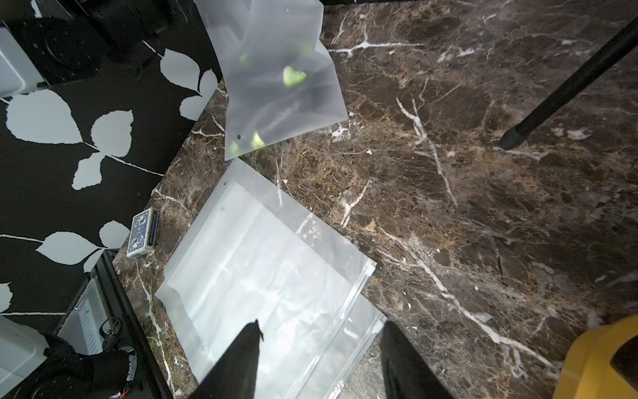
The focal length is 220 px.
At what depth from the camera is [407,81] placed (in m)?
0.32

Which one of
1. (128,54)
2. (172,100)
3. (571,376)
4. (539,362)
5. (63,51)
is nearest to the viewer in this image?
(571,376)

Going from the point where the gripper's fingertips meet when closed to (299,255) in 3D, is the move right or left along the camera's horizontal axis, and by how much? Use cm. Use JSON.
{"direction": "left", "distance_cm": 2.2}

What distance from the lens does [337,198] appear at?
1.038ft

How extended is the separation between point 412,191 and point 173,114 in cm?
57.9

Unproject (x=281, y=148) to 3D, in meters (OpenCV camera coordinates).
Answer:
(-0.060, -0.093, 0.394)

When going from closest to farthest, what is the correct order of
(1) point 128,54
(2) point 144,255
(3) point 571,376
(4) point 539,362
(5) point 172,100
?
(3) point 571,376 → (4) point 539,362 → (1) point 128,54 → (2) point 144,255 → (5) point 172,100

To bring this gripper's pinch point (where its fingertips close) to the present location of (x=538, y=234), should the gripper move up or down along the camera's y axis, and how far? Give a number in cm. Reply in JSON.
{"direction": "up", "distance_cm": 2.5}

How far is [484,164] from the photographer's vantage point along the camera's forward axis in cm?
25.0

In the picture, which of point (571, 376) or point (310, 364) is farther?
point (310, 364)

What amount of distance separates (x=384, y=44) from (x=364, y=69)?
1.95 inches

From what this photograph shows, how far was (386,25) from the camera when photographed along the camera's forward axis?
0.37 m

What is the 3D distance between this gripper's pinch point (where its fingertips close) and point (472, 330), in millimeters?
198

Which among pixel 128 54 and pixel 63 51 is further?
pixel 128 54

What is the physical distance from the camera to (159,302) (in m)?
0.41

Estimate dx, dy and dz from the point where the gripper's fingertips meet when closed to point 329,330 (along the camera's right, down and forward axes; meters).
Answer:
(0.016, 0.089, 0.172)

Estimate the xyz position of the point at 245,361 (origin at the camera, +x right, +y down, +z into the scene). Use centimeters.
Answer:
(-2.4, 5.1, 7.8)

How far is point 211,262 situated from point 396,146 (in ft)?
1.11

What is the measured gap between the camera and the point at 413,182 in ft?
0.91

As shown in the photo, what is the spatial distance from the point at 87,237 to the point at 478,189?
76.4cm

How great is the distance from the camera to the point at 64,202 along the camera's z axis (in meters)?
0.47

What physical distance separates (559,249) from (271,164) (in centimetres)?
36.9

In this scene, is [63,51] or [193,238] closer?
[63,51]

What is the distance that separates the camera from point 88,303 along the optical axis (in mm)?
507

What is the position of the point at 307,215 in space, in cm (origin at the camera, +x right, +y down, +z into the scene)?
(-1.1, 1.5, 32.9)

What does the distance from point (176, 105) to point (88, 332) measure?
0.51 metres

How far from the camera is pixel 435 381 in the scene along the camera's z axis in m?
0.07
